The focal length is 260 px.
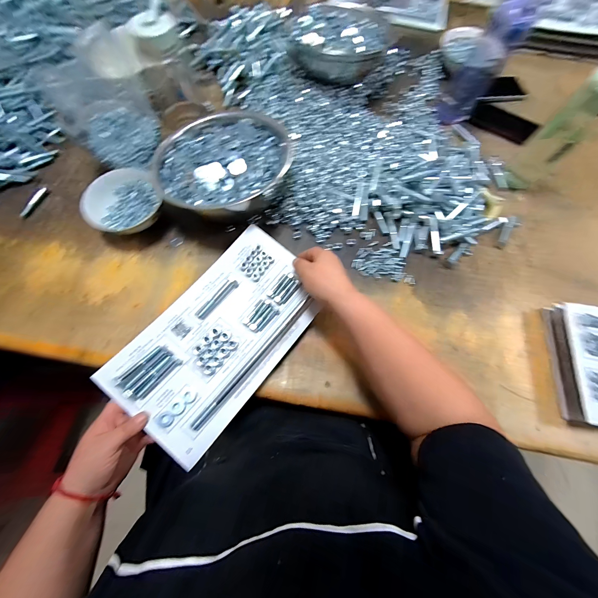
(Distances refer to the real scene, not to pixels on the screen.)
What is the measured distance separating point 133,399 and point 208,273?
0.703 ft

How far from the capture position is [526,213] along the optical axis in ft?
1.827

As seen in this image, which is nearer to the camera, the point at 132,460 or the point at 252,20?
the point at 132,460

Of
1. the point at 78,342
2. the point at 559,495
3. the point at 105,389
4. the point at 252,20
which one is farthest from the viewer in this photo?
the point at 559,495

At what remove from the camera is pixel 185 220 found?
500 mm

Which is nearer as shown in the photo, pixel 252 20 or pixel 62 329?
pixel 62 329

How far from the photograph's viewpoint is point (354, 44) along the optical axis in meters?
0.557

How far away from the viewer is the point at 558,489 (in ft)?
3.310

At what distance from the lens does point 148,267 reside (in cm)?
47.8

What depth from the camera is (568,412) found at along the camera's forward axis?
416 mm

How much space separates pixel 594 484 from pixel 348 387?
140.3 centimetres

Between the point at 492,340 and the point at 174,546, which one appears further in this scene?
the point at 492,340

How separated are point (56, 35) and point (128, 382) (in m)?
0.885

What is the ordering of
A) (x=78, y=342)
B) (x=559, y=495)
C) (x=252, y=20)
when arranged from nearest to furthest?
1. (x=78, y=342)
2. (x=252, y=20)
3. (x=559, y=495)

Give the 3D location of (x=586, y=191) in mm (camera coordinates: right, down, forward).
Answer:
(649, -244, 585)

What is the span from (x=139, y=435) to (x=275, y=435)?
19.1 centimetres

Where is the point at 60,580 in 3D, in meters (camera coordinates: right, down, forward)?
(-0.260, 0.306, 0.282)

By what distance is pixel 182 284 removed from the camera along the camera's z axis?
1.544ft

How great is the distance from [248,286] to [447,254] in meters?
0.382

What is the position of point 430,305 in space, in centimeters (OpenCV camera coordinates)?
(24.3, 1.2, 47.6)

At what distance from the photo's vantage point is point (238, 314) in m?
0.421

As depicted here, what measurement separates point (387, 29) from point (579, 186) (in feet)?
1.848

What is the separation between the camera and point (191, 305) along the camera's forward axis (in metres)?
0.422
